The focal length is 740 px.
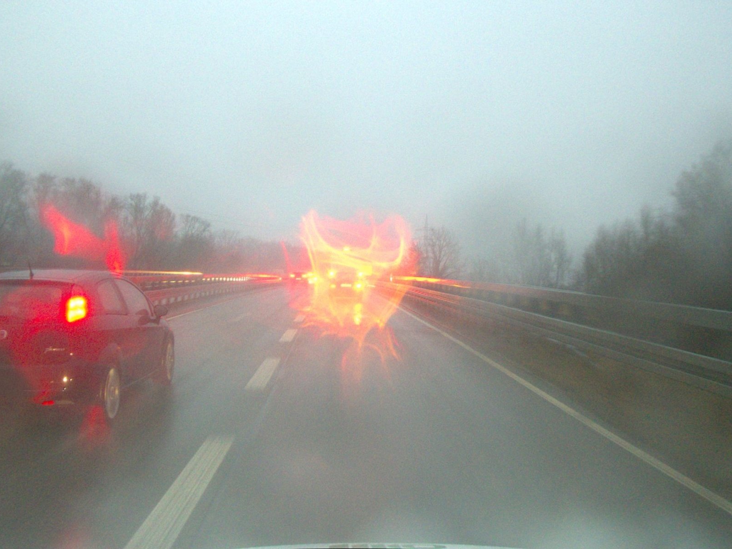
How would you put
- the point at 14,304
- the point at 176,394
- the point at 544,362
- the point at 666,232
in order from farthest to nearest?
the point at 666,232
the point at 544,362
the point at 176,394
the point at 14,304

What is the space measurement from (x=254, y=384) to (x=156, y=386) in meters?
1.61

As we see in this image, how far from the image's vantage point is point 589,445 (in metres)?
6.70

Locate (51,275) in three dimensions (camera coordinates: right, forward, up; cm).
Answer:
(-253, 589, -1)

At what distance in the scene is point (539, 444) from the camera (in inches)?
267

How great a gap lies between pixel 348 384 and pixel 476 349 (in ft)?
16.5

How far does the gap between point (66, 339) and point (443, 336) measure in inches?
501

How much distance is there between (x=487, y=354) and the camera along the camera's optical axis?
45.3 ft

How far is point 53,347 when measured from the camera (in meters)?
5.65

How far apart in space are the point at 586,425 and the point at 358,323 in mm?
27435

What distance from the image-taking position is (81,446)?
5.97 meters

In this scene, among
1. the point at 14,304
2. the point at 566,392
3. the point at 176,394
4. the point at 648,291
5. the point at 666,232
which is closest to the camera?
the point at 14,304

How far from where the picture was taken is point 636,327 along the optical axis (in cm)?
997

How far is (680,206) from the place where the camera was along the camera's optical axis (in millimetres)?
14949

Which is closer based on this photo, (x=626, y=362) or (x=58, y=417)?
(x=58, y=417)

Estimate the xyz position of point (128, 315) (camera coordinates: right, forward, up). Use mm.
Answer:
(-2543, 7866, -422)

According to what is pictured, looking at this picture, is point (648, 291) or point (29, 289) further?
point (648, 291)

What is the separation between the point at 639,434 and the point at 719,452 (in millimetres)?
919

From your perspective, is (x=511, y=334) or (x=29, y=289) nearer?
(x=29, y=289)

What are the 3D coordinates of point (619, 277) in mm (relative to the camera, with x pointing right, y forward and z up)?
(5458, 16059, -68)

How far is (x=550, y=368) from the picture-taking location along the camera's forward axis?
11.4 meters

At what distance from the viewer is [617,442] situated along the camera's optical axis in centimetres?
715

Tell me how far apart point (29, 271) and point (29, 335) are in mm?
499
